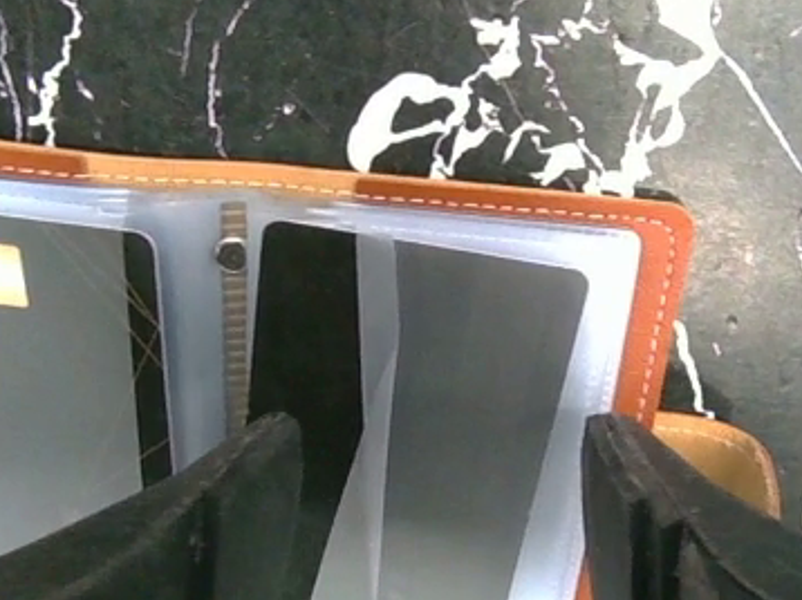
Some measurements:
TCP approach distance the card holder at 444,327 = 0.7 inches.
